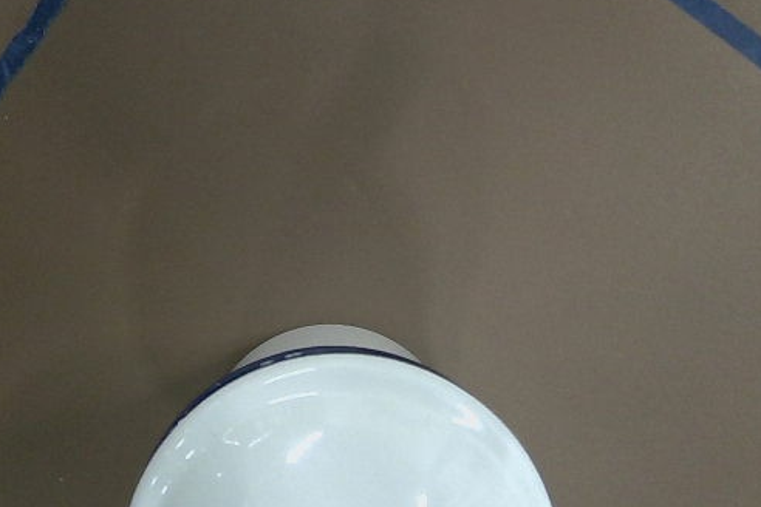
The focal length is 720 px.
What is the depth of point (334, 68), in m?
0.281
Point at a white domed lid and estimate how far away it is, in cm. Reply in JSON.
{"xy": [344, 492], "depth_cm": 16.6}
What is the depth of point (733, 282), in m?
0.280
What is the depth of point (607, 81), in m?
0.278
